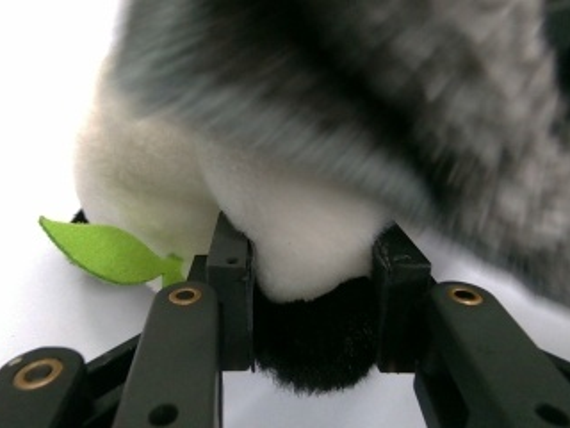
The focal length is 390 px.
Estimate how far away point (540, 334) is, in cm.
24.1
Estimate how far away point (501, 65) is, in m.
0.064
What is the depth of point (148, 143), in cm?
9.4
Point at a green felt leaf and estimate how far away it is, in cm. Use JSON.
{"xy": [100, 246], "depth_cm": 12.3}
